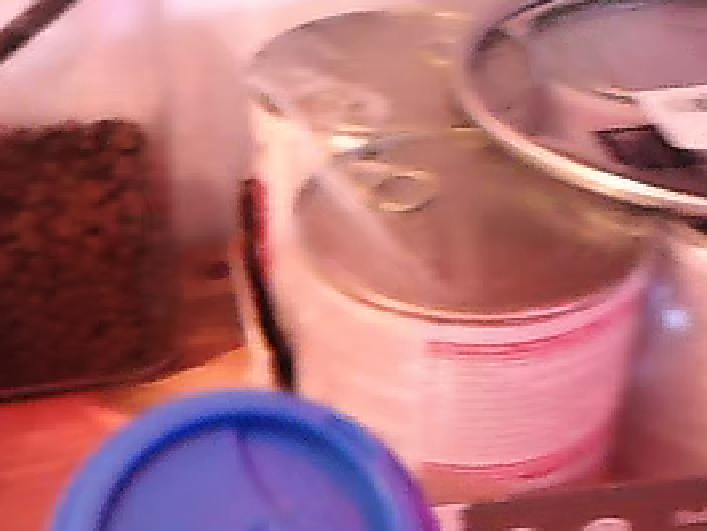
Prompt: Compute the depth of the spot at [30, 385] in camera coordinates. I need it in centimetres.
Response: 45.7 cm.

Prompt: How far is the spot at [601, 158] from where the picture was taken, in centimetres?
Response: 37.5 cm.

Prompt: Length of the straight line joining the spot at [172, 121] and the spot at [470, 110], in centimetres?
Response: 16.9 cm.

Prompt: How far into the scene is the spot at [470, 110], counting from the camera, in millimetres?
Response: 394 mm.

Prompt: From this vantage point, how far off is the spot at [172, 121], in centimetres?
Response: 51.9 cm.

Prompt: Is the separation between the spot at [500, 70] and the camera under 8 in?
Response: No.

